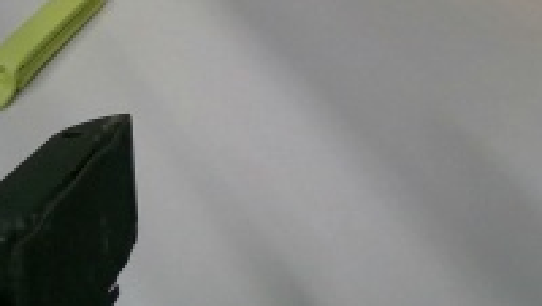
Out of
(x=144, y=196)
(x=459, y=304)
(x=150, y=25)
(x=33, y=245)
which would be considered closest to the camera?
(x=33, y=245)

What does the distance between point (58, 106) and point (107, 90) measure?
0.019 metres

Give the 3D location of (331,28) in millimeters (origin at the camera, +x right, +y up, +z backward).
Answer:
(25, 51, -236)

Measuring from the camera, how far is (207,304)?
0.178m

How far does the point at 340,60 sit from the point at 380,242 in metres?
0.076

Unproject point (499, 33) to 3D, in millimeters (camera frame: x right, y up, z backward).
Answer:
(91, 48, -227)

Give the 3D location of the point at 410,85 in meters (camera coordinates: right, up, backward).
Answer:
(0.052, 0.025, -0.217)

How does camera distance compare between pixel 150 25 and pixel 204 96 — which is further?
pixel 150 25

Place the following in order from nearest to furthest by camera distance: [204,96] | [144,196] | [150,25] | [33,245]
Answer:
[33,245] < [144,196] < [204,96] < [150,25]

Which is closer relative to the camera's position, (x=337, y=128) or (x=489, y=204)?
(x=489, y=204)

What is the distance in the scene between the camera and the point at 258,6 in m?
0.246

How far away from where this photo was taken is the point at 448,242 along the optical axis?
7.17 inches

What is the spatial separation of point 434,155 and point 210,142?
0.078 m

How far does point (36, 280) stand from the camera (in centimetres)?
6.9

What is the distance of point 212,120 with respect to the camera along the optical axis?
0.707ft

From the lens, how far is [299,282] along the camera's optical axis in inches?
7.07

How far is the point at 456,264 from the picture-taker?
17.8 cm

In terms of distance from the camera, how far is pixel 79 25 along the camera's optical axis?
0.803 feet

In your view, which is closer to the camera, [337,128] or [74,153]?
[74,153]

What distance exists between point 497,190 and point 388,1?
0.314ft

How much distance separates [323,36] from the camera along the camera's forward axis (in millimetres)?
234

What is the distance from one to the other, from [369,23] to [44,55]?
13.0 cm
